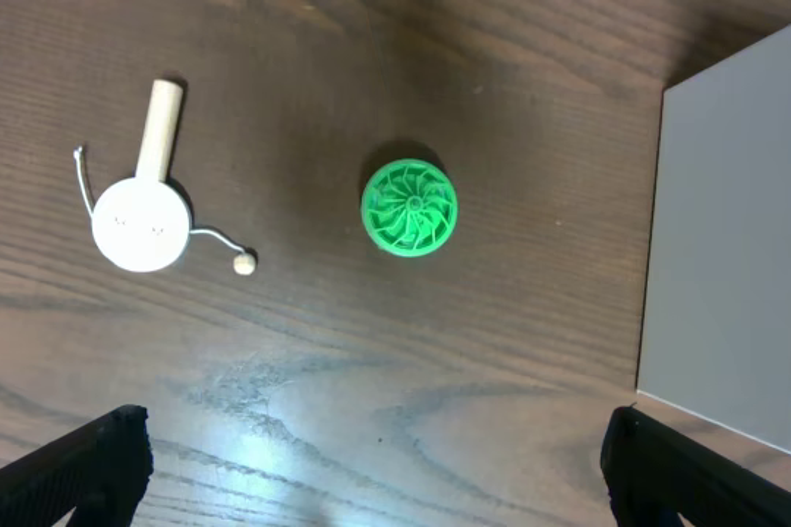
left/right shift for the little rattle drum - 12.3 cm left
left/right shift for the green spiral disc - 2.2 cm right
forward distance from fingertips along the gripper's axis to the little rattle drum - 16.9 cm
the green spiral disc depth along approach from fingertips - 16.8 cm
